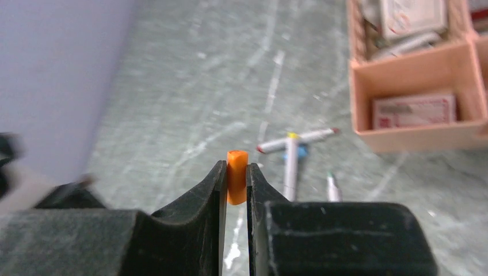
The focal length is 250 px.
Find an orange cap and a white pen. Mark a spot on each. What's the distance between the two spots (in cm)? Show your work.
Orange cap: pixel (237, 156), depth: about 14.3 cm
White pen: pixel (277, 145), depth: about 33.8 cm
Difference across the image: about 4.5 cm
Depth difference = 33.8 - 14.3 = 19.5 cm
Distance = sqrt(difference across the image^2 + depth difference^2) = sqrt(4.5^2 + 19.5^2) = 20.0 cm
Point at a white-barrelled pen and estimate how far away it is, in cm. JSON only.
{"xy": [334, 195], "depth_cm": 28.3}
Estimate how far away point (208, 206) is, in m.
0.082
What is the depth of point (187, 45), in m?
0.522
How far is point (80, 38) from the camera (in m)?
0.611
